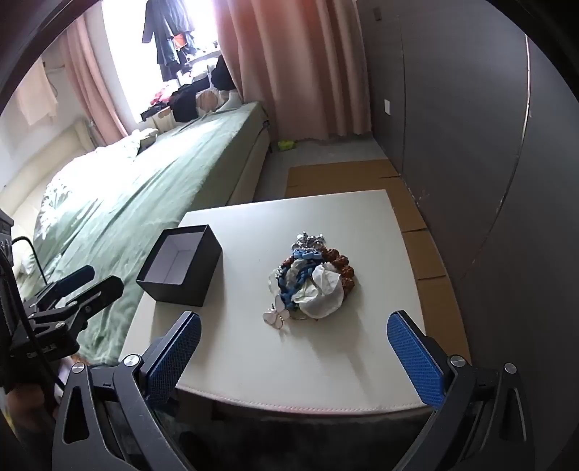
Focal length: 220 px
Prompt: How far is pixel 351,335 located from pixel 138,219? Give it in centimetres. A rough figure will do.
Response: About 62 cm

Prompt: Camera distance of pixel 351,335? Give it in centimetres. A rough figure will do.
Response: About 23 cm

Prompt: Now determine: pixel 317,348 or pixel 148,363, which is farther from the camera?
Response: Pixel 317,348

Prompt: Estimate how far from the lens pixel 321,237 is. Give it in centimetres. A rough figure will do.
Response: About 34 cm

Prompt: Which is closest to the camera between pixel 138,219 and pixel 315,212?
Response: Pixel 315,212

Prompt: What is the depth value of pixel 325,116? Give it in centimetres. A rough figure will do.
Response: About 139 cm

